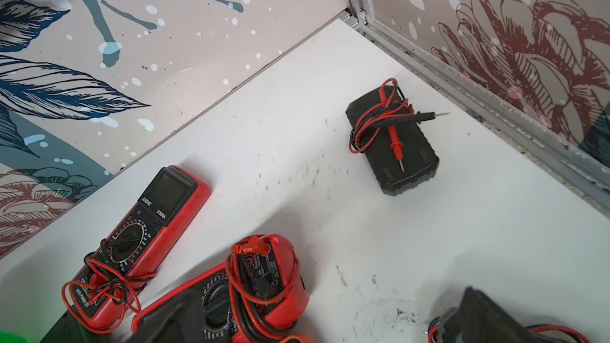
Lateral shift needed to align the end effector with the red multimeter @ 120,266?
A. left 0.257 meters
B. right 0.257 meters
A
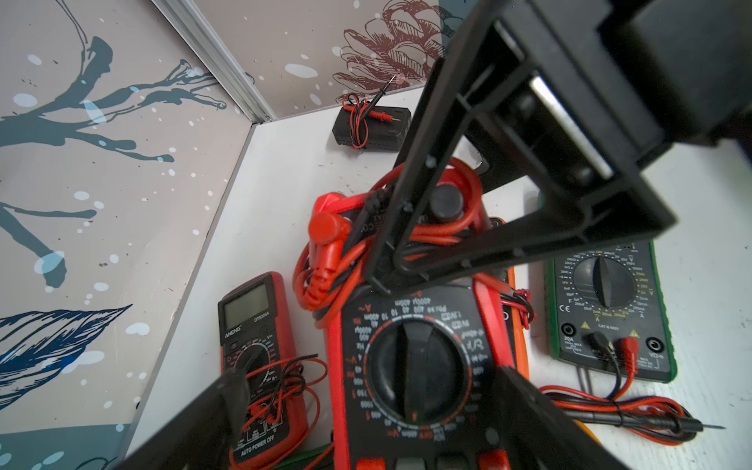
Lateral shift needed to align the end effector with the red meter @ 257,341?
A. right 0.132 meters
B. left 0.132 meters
B
